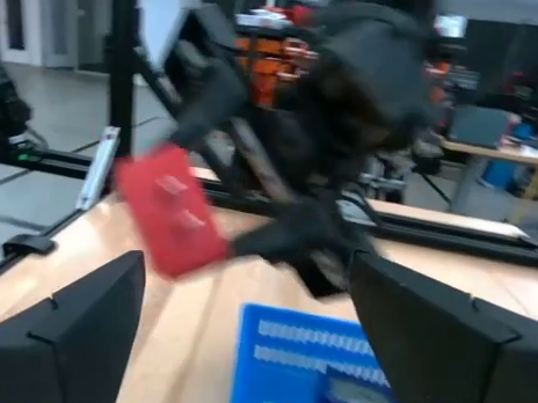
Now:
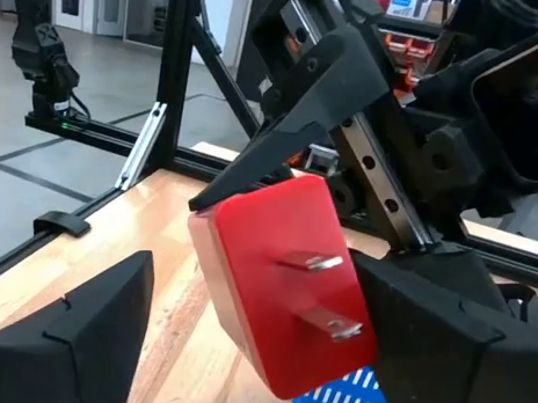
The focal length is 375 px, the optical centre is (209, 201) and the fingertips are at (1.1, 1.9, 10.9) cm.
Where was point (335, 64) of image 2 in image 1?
[211, 85]
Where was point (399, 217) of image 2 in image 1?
[277, 187]
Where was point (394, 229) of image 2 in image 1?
[275, 196]
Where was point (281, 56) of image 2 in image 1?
[182, 80]
